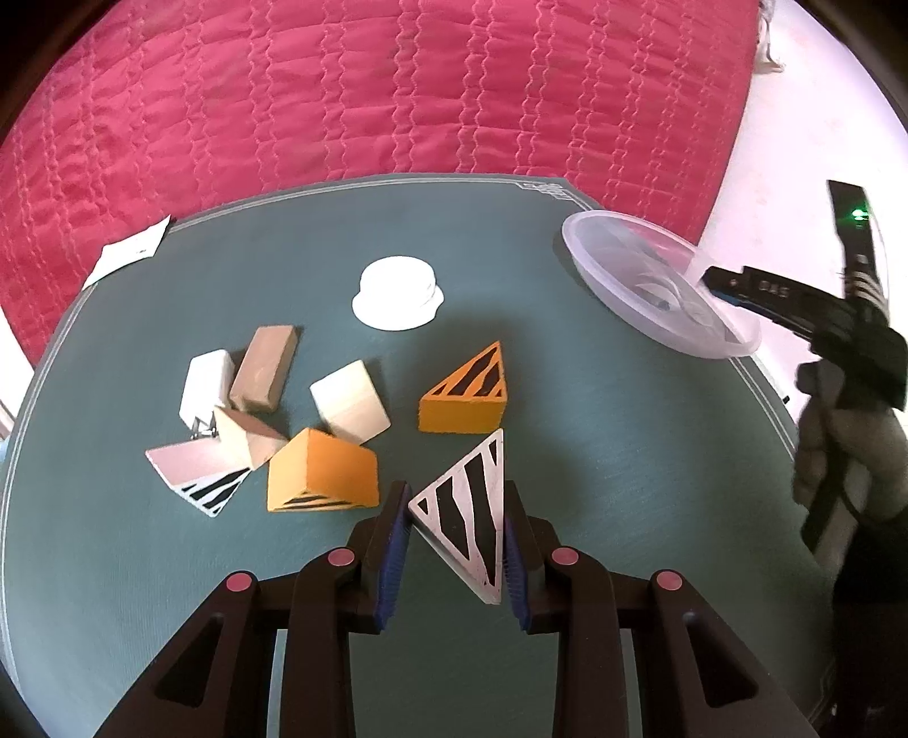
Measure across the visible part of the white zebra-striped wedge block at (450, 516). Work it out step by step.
Physical size ≈ 2.6 cm
Endpoints: (412, 516), (504, 516)
Size in pixels = 504 - 412 = 92 px
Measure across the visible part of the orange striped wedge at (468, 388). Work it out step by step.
Physical size ≈ 3.6 cm
Endpoints: (432, 388), (507, 388)
Size in pixels = 507 - 432 = 75 px
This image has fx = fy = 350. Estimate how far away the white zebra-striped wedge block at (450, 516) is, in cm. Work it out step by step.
Depth = focal length * physical size / size in pixels = 350 * 2.6 / 92 = 9.9 cm
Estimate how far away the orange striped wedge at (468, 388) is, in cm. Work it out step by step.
Depth = focal length * physical size / size in pixels = 350 * 3.6 / 75 = 16.8 cm
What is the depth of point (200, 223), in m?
0.331
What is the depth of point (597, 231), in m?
0.326
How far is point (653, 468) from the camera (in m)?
0.182
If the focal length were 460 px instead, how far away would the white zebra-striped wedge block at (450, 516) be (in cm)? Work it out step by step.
Depth = focal length * physical size / size in pixels = 460 * 2.6 / 92 = 13.0 cm
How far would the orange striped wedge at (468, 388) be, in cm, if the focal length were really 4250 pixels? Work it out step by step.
Depth = focal length * physical size / size in pixels = 4250 * 3.6 / 75 = 204.0 cm
